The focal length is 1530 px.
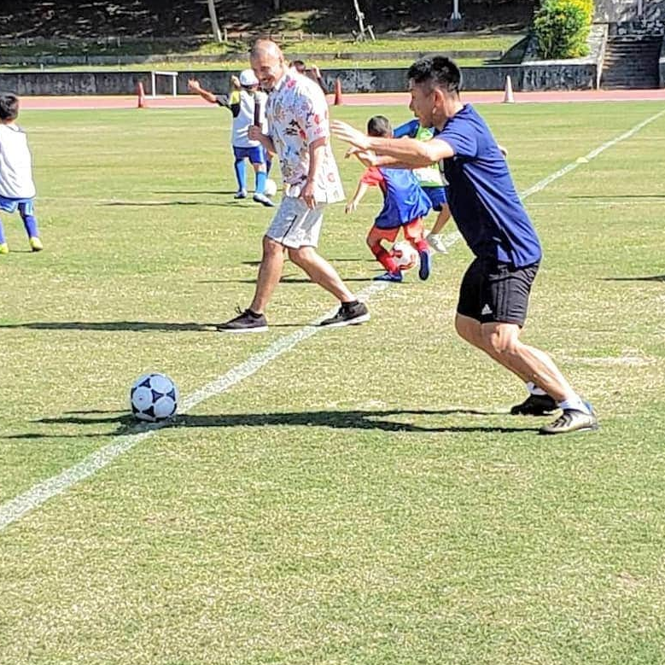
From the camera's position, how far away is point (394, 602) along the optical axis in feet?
17.5

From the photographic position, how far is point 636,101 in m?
44.1

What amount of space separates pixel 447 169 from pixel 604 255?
23.0ft

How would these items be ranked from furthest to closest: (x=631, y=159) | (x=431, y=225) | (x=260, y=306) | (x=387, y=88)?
(x=387, y=88) → (x=631, y=159) → (x=431, y=225) → (x=260, y=306)

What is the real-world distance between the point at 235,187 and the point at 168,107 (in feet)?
86.0

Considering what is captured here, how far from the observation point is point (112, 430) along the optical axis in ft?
25.6

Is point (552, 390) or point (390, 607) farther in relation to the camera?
point (552, 390)

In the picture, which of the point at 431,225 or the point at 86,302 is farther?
the point at 431,225

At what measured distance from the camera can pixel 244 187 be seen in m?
20.2

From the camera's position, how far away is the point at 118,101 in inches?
2023

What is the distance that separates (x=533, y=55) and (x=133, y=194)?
1516 inches

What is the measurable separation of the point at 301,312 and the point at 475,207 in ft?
13.9

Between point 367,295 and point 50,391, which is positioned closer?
point 50,391

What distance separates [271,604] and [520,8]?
7435 centimetres

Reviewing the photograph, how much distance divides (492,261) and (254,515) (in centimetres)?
192

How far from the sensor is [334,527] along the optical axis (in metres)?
6.18

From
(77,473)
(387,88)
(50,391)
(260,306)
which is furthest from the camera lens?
(387,88)

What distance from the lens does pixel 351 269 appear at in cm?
1366

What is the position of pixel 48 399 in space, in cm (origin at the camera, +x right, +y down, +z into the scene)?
(-159, 37, 857)

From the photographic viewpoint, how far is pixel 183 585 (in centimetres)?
554

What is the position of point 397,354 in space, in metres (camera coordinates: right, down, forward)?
(0.41, 0.14, 9.79)

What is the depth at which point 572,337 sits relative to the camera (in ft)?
33.5

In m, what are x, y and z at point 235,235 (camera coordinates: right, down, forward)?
(-1.03, -1.03, 16.22)
